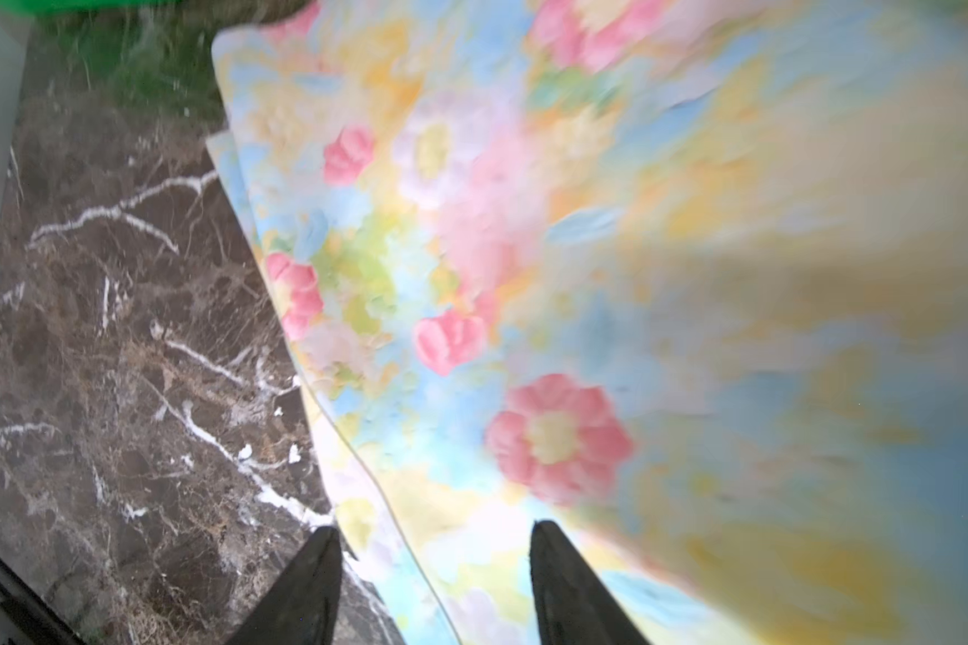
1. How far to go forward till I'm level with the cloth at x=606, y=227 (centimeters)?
8.2 cm
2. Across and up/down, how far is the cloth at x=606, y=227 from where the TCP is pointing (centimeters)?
right 6.4 cm; up 5.7 cm
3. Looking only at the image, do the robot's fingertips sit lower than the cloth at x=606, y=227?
yes
